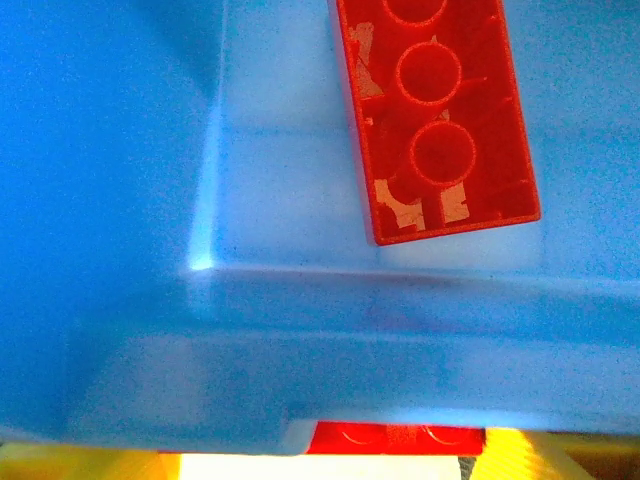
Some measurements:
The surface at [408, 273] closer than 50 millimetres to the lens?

no

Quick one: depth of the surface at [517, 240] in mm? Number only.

113

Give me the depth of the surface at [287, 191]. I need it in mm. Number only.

117

